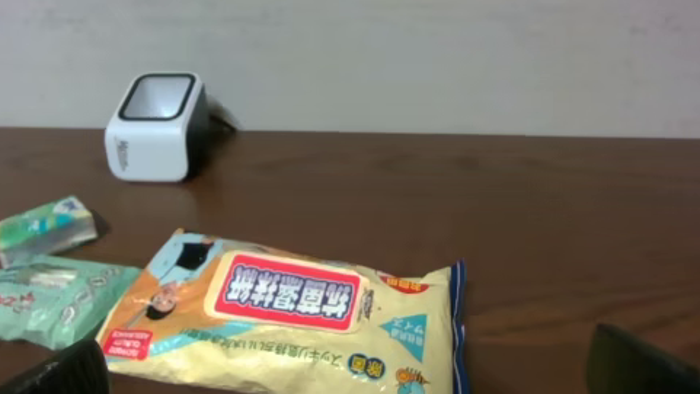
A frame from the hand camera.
[request] Please tell me the depth of the spot at (45, 211) as seen from the camera.
[reply] 39.3 centimetres
[request] Depth comparison between the spot at (690, 262) and the spot at (642, 354): which is farther?
[reply] The spot at (690, 262)
[request] closer one? the spot at (31, 269) / the spot at (230, 138)
[reply] The spot at (31, 269)
[request] In this picture, how far from the camera is the spot at (165, 83)?
[reply] 51.8 centimetres
[request] Distance of the spot at (47, 143) from the lens?
[reply] 58.3 centimetres
[request] What distance is there between the spot at (31, 269) and the spot at (47, 143)?
[reply] 32.8 centimetres
